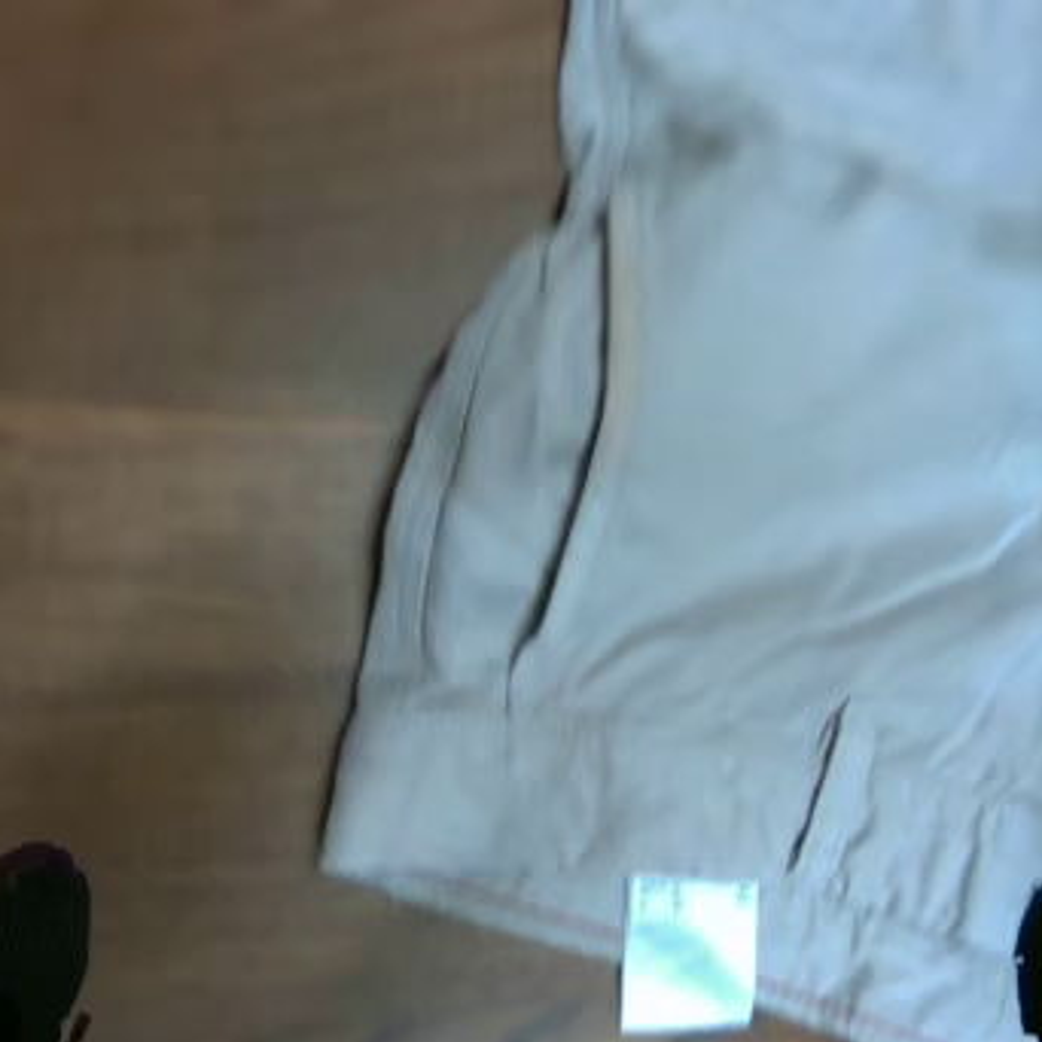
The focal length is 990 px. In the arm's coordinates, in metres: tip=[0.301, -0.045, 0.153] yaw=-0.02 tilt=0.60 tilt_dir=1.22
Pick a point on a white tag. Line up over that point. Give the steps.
White tag: pixel (690, 915)
Where the gripper would land: (418, 745)
Error right in the picture: about 0.075 m
Error up in the picture: about -0.046 m
Picture right, in the arm's axes = (cos(yaw), sin(yaw)) = (cos(-0.02), sin(-0.02)) = (1.000, -0.020)
Picture up, in the arm's axes = (-sin(yaw), cos(yaw)) = (0.020, 1.000)
Move = error right * picture right + error up * picture up = 0.075 * (1.000, -0.020) + (-0.046) * (0.020, 1.000) = (0.074, -0.048) m
Goal = tip + move = (0.301, -0.045) + (0.074, -0.048) = (0.375, -0.093) m
Length of the move = sqrt(0.074^2 + (-0.048)^2) = 0.088 m
Lined up already (within 0.02 m)? 0.088 >= 0.02, so no
